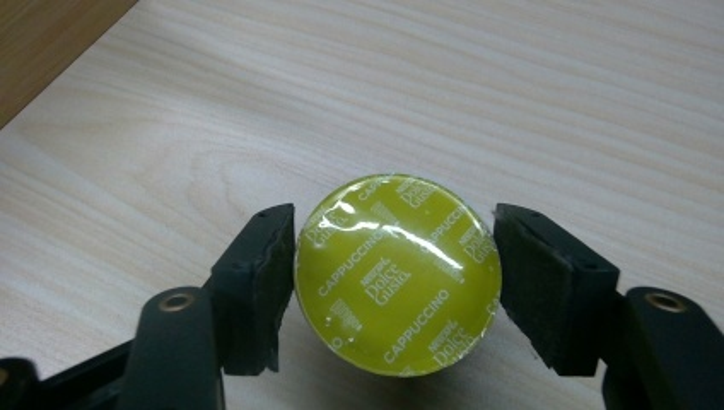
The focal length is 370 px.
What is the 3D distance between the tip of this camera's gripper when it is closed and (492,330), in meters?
0.05

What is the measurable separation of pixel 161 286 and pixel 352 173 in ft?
0.26

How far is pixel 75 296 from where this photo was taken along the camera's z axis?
0.12 metres

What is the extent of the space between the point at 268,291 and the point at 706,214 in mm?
165

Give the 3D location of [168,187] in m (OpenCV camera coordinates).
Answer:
(-0.074, -0.007, 0.141)

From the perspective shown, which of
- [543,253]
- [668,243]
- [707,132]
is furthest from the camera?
[707,132]

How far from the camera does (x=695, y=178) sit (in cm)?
14.8

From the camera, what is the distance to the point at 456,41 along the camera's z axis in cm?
18.0

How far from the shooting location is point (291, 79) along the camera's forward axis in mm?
167

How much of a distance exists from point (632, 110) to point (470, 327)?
14.7cm

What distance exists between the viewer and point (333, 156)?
148mm

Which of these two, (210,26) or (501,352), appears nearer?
(501,352)

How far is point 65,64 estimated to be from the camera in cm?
16.4

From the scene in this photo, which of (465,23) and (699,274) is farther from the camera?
(465,23)

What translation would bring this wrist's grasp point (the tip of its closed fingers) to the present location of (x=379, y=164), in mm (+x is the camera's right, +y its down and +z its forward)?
(-1, -22, 34)

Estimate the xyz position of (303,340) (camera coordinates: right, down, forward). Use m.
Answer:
(-0.018, 0.043, 0.117)

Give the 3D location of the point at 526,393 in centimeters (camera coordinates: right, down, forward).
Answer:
(5.0, 5.8, 11.2)

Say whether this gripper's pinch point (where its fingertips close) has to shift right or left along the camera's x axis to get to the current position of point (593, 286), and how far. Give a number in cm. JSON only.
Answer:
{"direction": "right", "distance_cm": 3.2}

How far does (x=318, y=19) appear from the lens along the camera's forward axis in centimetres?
18.5

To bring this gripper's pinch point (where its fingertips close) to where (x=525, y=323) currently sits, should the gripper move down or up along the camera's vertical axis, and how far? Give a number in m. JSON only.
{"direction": "down", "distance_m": 0.020}

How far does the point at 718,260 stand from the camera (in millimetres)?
133

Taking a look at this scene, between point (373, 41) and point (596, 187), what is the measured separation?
117 millimetres

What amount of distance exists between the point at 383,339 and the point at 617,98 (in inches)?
6.39

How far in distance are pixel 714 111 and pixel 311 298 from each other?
0.20 metres

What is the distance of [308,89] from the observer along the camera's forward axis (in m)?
0.16

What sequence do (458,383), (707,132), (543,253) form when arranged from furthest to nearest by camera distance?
1. (707,132)
2. (458,383)
3. (543,253)
